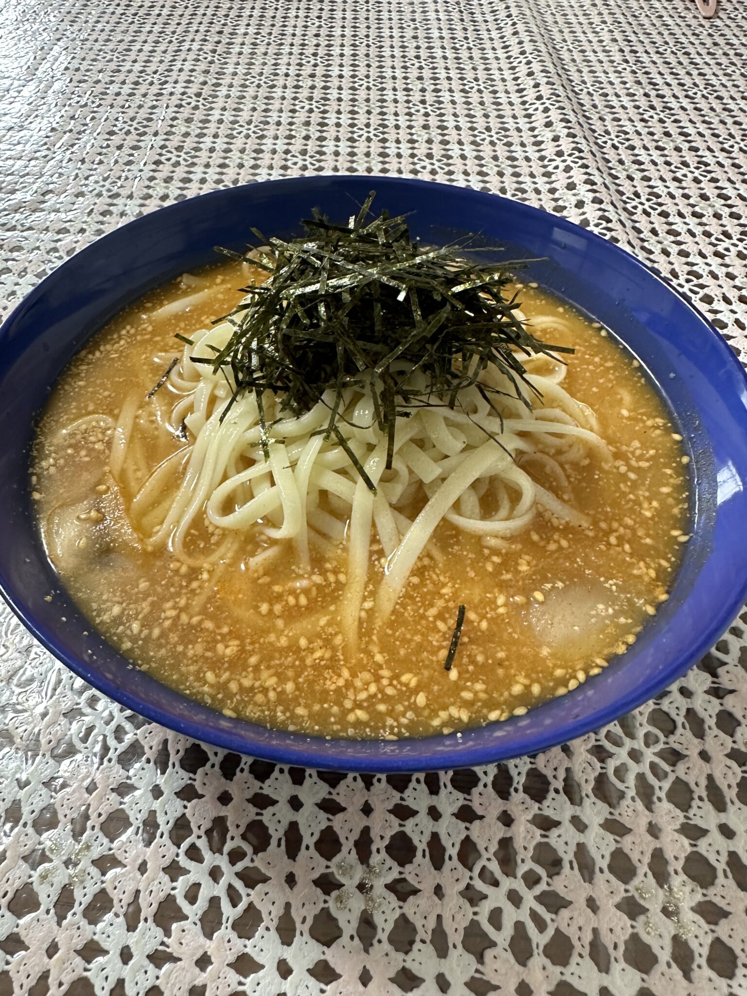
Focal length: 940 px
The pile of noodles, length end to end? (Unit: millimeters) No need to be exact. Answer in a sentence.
I'd say 135 millimetres.

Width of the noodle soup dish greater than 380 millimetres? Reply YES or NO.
NO

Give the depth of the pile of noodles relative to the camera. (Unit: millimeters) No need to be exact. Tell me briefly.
Around 254 millimetres.

